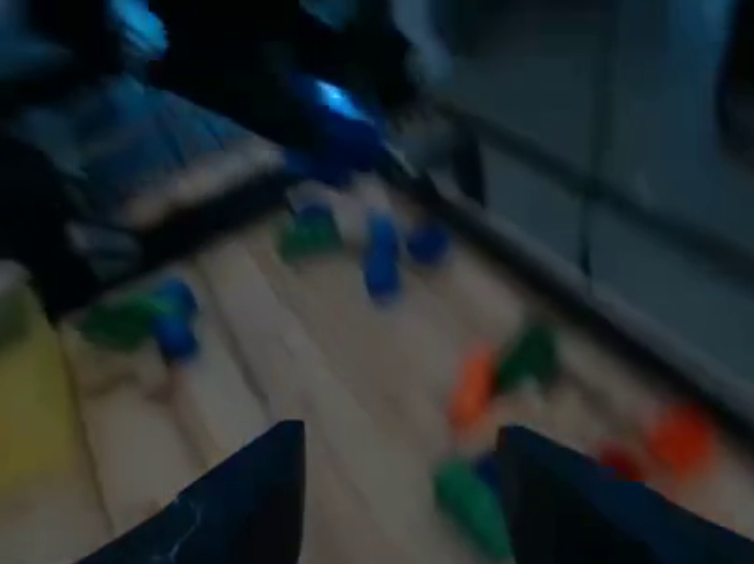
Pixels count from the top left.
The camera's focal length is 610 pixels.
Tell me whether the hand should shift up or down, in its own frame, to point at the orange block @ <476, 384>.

For pointing at the orange block @ <476, 384>, the required vertical shift in gripper coordinates is down.

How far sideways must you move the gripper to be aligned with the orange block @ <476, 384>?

Seen from the wrist camera, the orange block @ <476, 384> is offset from the fingertips by 7.8 cm to the right.

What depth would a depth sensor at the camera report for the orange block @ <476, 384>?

The camera sees the orange block @ <476, 384> at a depth of 43.4 cm.

